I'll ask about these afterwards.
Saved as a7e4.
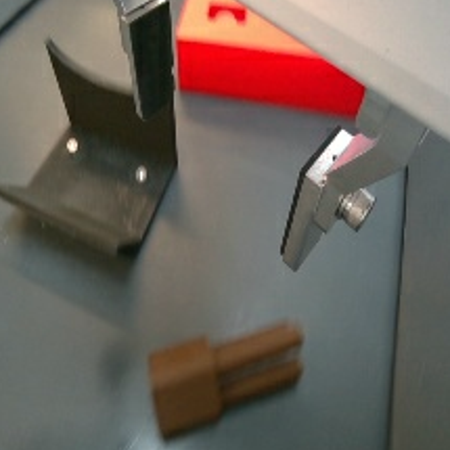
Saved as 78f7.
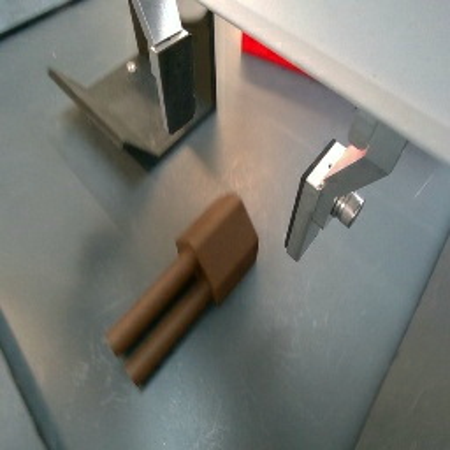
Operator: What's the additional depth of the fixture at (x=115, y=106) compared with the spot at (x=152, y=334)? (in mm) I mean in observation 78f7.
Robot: 112
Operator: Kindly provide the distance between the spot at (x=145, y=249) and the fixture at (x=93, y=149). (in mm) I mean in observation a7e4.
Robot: 101
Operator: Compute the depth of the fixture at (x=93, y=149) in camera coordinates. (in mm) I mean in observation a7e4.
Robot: 311
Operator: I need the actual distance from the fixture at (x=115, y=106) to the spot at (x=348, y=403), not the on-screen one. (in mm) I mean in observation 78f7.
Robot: 271
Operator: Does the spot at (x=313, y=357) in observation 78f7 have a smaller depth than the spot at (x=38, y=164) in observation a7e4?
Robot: Yes
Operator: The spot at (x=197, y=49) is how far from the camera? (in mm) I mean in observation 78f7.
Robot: 244
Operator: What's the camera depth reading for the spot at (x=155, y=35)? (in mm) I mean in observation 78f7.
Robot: 127
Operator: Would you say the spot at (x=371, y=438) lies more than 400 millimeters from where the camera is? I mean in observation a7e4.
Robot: No
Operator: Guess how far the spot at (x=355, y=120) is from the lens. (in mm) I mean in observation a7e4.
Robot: 359
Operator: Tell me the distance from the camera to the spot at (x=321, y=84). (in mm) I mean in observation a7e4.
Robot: 341
